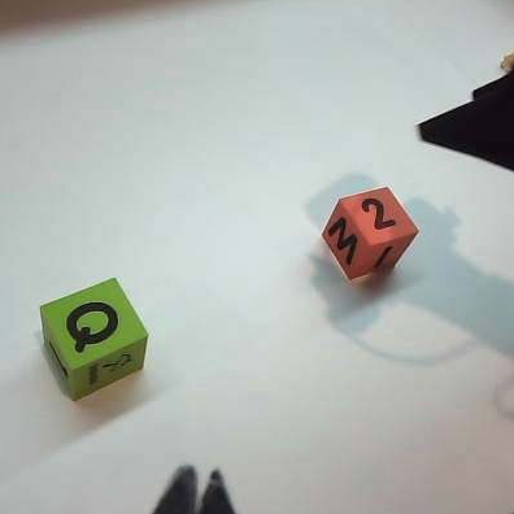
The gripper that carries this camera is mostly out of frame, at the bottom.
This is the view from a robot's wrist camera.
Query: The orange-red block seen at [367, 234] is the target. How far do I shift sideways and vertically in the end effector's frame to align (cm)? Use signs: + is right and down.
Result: 9.3, 13.4
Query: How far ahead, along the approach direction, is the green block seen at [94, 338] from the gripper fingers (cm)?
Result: 23.5
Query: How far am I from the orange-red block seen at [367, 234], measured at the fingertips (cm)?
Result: 39.4
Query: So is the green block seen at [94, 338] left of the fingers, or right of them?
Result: left
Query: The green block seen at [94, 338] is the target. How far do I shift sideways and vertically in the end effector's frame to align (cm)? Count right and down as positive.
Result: -9.7, 14.6
